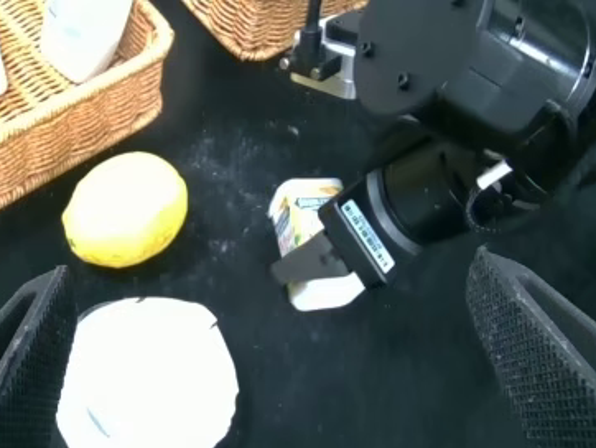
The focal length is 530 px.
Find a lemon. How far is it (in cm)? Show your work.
Pixel: (127, 208)
Edges: (67, 239), (184, 181)
Size in the image = sqrt((184 - 67)**2 + (239 - 181)**2) = 131 px
True size ~ 7.9 cm
Distance from the camera = focal length * true size / size in the image = 530 * 7.9 / 131 = 32.0 cm
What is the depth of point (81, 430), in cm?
29.7
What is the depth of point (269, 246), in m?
0.378
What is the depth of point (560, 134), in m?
0.203
